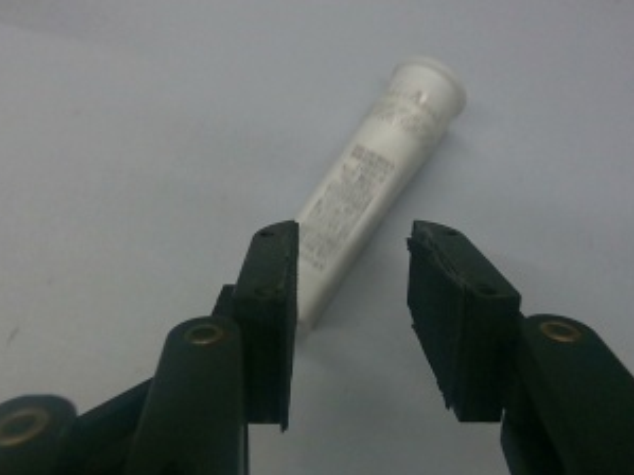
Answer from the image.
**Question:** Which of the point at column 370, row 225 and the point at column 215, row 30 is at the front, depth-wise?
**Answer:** point at column 370, row 225

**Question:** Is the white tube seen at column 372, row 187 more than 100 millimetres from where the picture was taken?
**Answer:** yes

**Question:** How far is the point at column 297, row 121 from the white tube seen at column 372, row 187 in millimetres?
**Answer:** 37

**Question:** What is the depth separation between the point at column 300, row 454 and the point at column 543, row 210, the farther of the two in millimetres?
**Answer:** 24

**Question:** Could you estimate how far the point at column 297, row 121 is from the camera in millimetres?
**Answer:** 166

